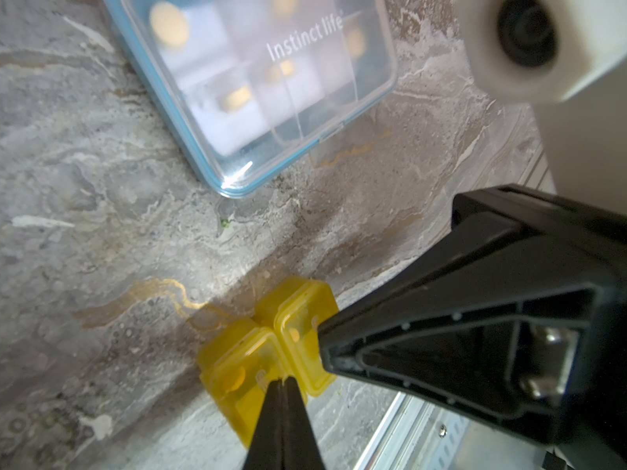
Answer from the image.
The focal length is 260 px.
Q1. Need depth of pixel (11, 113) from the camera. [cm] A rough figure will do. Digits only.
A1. 6

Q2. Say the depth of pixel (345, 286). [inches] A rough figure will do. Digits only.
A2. 6

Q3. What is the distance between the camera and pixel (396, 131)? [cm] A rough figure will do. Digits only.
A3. 17

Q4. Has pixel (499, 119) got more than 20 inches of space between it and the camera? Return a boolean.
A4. False

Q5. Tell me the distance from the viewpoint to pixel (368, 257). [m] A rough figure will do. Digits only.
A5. 0.16

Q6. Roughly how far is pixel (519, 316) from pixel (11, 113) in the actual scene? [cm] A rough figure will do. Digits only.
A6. 15

